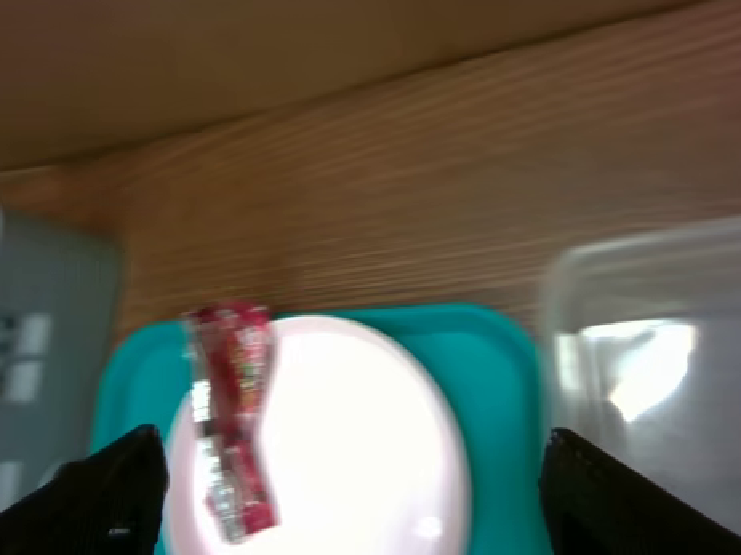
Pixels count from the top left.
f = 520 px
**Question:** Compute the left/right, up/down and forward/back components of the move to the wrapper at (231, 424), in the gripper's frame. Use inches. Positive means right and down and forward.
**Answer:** (-2.9, 5.7, 6.7)

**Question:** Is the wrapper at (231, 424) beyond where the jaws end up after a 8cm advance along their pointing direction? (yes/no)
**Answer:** yes

